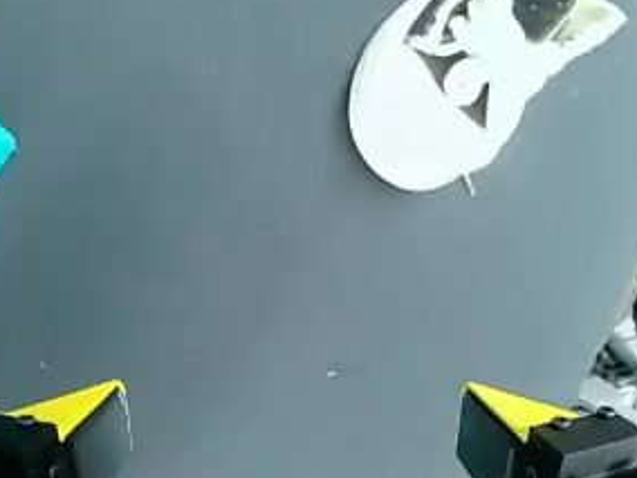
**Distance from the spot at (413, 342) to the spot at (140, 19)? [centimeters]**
27.3

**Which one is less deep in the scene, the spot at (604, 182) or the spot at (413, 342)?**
spot at (413, 342)

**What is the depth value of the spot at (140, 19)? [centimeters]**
25.2

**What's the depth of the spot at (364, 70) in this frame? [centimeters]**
27.1

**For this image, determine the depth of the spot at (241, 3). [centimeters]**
26.8

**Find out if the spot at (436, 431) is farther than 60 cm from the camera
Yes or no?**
no

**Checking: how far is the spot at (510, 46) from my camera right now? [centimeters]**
23.2

